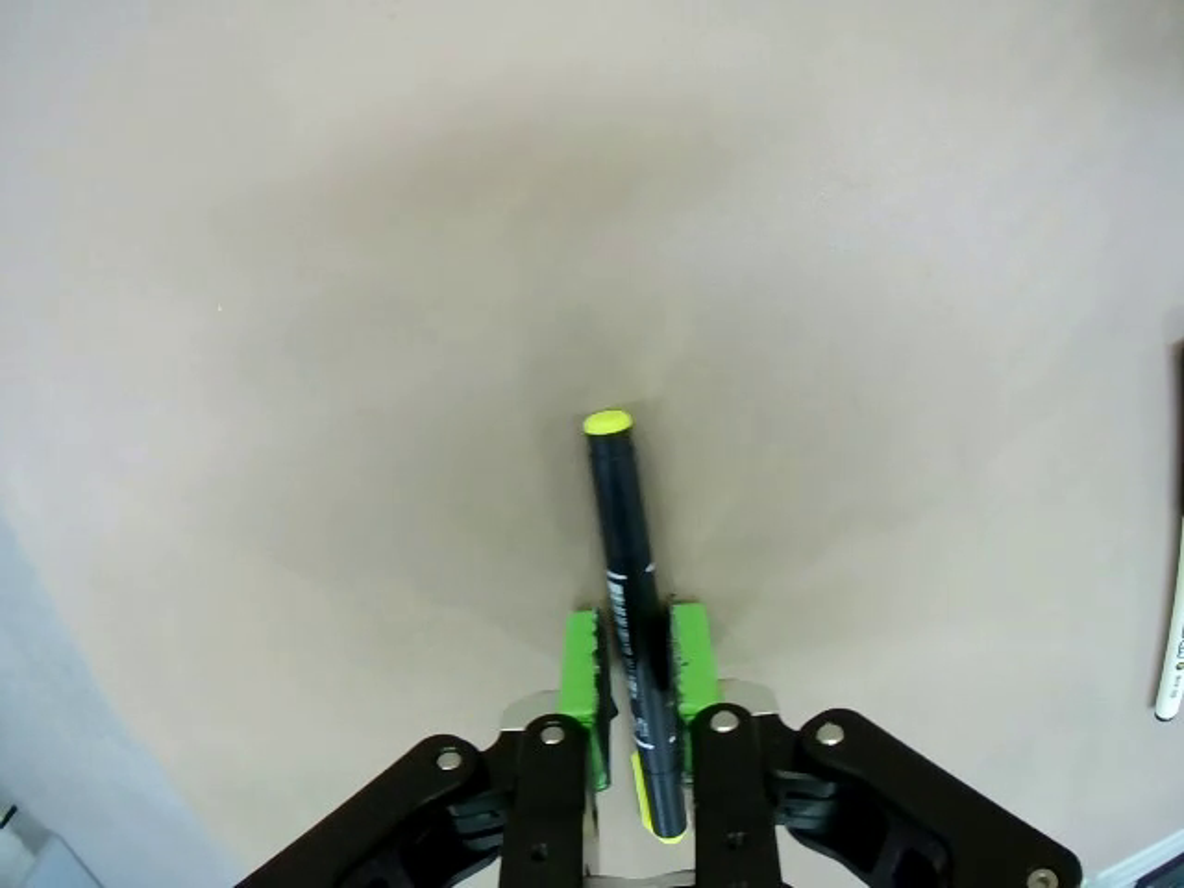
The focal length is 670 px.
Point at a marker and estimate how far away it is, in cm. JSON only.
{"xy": [639, 611], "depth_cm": 14.9}
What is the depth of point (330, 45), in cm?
11.2
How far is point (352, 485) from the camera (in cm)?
15.1
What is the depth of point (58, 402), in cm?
14.6
